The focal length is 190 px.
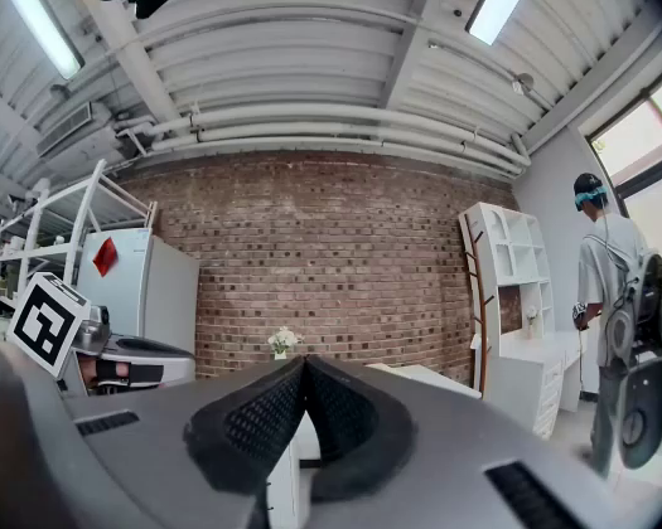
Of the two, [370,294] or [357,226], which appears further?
[357,226]

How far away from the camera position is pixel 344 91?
1.288 m

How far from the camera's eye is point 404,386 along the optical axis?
72 millimetres

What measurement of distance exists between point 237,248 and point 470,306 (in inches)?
75.33

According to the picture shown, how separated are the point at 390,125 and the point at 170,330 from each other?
2.169 m

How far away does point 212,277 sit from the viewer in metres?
1.182

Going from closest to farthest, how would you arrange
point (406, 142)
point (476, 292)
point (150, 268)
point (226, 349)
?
point (150, 268) < point (226, 349) < point (476, 292) < point (406, 142)

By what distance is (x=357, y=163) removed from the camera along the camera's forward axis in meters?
1.569

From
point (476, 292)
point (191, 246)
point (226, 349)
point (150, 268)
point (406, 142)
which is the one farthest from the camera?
point (406, 142)

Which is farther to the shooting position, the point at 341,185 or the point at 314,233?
the point at 341,185

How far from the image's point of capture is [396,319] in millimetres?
1315

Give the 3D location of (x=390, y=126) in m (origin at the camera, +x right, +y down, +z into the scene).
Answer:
(0.532, -1.174, 1.404)

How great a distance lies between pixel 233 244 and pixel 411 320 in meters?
1.401

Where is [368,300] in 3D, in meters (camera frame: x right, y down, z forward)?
(0.265, 0.250, 1.315)

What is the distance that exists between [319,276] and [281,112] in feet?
3.912

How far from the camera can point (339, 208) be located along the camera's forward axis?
1.437m

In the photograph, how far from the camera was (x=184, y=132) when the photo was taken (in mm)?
1078

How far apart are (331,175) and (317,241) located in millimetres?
599

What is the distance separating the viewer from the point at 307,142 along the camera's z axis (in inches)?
56.38

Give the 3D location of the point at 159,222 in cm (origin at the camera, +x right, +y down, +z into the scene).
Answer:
(-140.8, -35.3, 119.2)

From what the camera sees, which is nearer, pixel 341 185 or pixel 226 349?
pixel 226 349

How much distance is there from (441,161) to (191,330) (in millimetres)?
2633

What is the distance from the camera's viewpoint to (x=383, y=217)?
1.477 metres
